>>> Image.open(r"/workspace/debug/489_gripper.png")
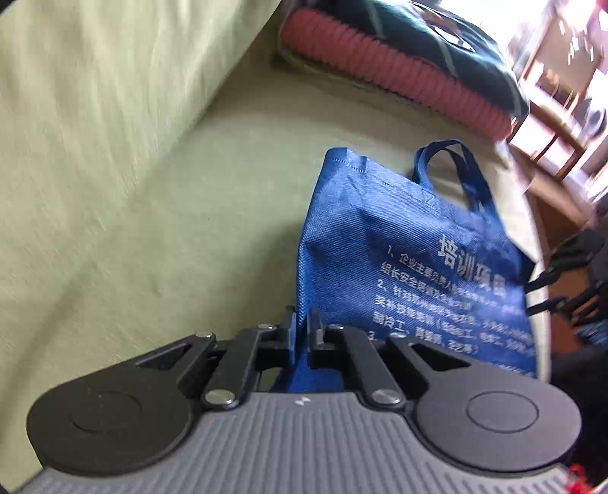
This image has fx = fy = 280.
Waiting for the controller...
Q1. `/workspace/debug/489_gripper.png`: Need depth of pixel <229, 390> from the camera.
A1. 6.1 centimetres

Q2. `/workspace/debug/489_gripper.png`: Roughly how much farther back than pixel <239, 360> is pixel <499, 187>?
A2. 29.4 centimetres

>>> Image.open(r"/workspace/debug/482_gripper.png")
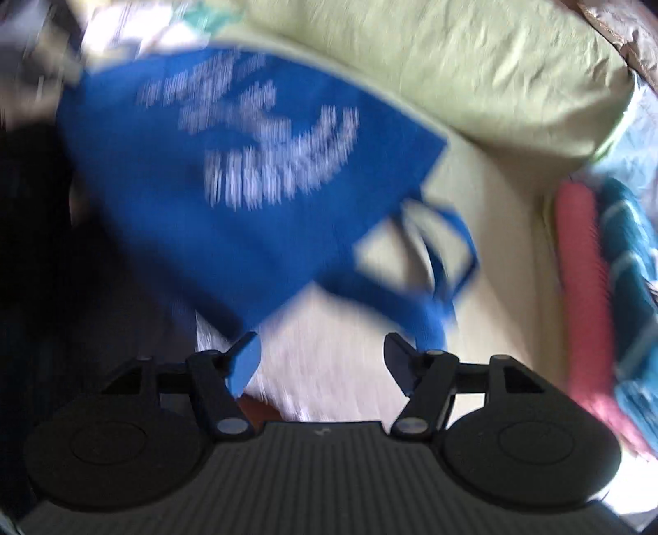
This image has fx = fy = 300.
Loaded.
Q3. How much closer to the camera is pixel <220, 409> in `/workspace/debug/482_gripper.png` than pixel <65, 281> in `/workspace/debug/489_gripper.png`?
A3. 12.0 centimetres

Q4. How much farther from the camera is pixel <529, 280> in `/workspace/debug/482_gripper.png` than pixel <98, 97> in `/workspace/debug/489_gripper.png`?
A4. 22.3 centimetres

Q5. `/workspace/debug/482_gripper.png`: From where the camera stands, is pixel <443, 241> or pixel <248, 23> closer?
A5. pixel <443, 241>

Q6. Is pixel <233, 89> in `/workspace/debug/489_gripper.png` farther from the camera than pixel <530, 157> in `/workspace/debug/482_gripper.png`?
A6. no

